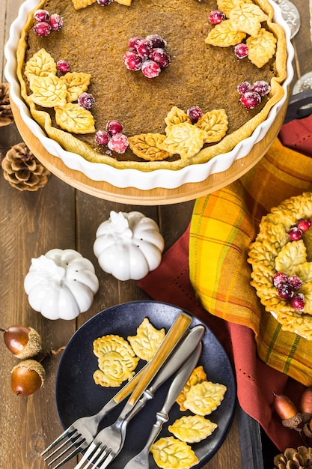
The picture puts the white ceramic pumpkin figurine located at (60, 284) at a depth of ninety-three centimetres.
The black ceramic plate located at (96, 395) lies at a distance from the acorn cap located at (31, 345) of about nine centimetres.
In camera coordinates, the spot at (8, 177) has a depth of ninety-nine centimetres.
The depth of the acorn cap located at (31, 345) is ninety-one centimetres.
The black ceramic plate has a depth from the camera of ninety centimetres.
